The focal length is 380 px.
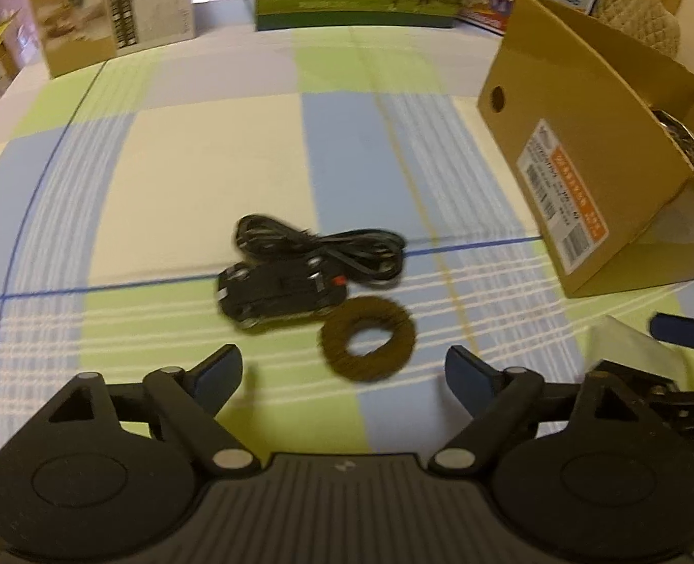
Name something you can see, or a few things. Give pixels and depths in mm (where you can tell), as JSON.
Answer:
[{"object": "checked tablecloth", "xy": [193, 179], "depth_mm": 239}, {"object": "black mouse", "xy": [280, 294], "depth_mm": 188}, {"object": "brown fuzzy ring", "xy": [369, 338]}]

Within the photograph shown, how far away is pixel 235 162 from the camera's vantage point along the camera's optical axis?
25.1 centimetres

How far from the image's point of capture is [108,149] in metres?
0.24

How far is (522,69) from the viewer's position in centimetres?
24.3

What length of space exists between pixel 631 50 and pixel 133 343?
0.49 metres

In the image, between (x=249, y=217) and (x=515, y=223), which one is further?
(x=515, y=223)

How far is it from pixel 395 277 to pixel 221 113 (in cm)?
19.9

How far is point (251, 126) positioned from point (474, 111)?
0.21 m

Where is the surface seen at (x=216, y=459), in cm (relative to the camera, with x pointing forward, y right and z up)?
(6.1, -2.4, -3.3)

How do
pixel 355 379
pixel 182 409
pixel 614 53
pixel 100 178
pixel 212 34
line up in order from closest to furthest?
1. pixel 182 409
2. pixel 355 379
3. pixel 100 178
4. pixel 614 53
5. pixel 212 34

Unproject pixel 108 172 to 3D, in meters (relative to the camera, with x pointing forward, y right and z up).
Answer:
(0.234, -0.178, 0.079)

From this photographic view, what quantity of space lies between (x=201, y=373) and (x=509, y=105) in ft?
0.98

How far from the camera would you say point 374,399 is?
7.23 inches

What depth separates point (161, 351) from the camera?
0.18 meters

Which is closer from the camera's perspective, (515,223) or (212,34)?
(515,223)

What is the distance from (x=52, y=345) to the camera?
0.17m

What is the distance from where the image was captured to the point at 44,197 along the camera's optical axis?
21.4 centimetres

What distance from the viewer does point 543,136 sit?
0.24m
